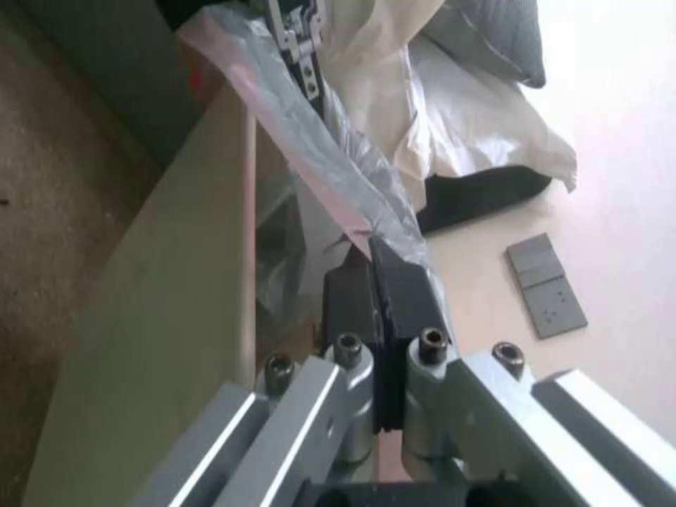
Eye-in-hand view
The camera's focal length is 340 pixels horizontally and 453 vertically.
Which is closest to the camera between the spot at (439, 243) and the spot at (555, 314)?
The spot at (555, 314).
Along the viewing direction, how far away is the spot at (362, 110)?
17.4 in.
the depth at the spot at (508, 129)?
19.8 in.
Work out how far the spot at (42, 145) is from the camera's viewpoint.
19.0 in.
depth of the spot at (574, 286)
18.1 in.
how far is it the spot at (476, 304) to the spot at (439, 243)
4.1 in.
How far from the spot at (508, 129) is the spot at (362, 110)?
9.0 in.
